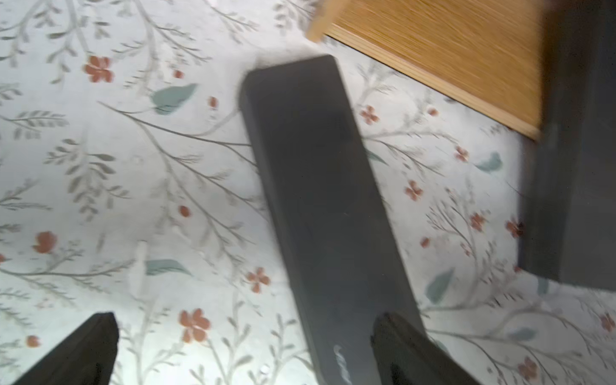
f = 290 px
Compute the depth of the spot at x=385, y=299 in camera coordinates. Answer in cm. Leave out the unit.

19.3

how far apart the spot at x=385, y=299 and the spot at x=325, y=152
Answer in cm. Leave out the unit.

9.2

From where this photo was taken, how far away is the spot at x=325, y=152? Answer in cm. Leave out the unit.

18.7

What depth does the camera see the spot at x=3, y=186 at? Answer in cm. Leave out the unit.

13.1

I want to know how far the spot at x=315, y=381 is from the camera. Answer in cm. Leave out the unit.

19.3

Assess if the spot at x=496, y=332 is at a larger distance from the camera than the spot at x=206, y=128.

Yes

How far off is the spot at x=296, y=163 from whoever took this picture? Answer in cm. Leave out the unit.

17.9

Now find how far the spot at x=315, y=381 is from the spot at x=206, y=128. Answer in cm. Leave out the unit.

16.7

